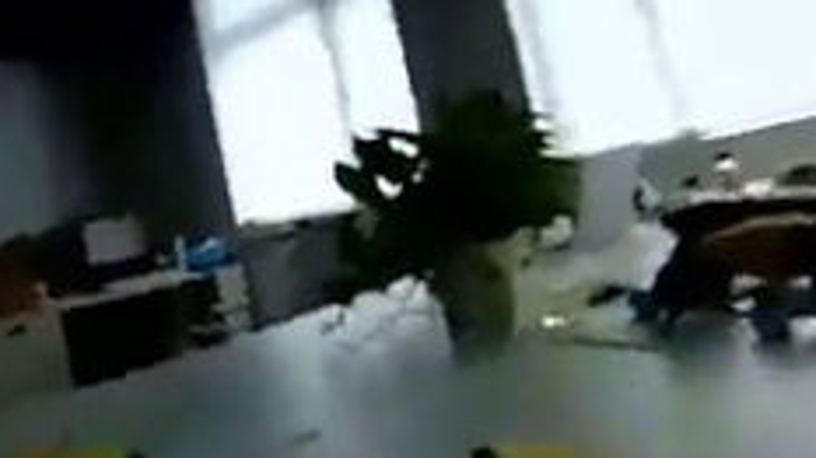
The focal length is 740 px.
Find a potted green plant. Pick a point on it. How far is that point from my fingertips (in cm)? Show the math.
Where the fingertips would meet: pixel (301, 416), depth ≈ 12.4 cm
Potted green plant: pixel (446, 194), depth ≈ 112.0 cm
Ahead = object depth - fingertip depth = 112.0 - 12.4 = 99.6 cm
Right of the fingertips ≈ 20.4 cm
Down from the fingertips ≈ 4.3 cm
Total distance = sqrt(ahead^2 + right^2 + down^2) = sqrt(99.6^2 + 20.4^2 + 4.3^2) = 101.8 cm
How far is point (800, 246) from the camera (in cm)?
28.1
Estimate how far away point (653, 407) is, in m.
0.57
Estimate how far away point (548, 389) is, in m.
0.71
